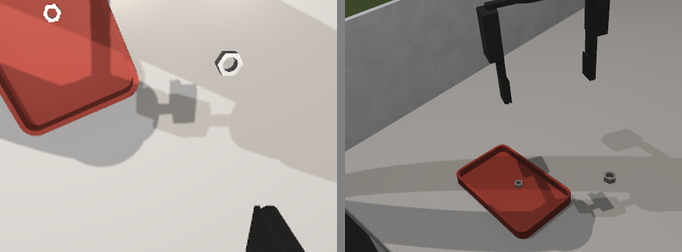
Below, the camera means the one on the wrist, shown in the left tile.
Question: depth from camera for the spot at [123, 220]
Answer: About 0.414 m

Question: farther from camera: the nut at pixel [46, 13] than the spot at [152, 224]?
Answer: No

Question: what is distance of the spot at [4, 42] to the camera
Answer: About 0.320 m

Question: Depth-wise, the spot at [192, 9] or the spot at [107, 187]: which comes first?
Answer: The spot at [192, 9]

Question: i need the depth for the spot at [133, 30]
Answer: About 0.339 m

Question: Checking: how far is the spot at [20, 191] from my camera right now?
Answer: About 0.380 m

Question: How far from the nut at pixel [46, 13] is the spot at [20, 191]?
Answer: About 0.185 m

